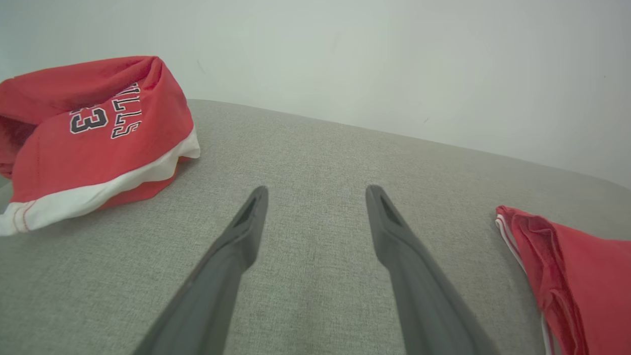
Which lies at the greater depth: point (x=439, y=260) or point (x=200, y=131)? Answer: point (x=200, y=131)
Which lies at the greater depth: point (x=351, y=266) or point (x=219, y=148)? Answer: point (x=219, y=148)
Which lies at the greater depth: point (x=124, y=142) or point (x=74, y=322)? Answer: point (x=124, y=142)
distance point (x=351, y=266) and point (x=200, y=131) Answer: 27.4cm
Please report the distance between the lens and point (x=559, y=303). Answer: 17.4cm
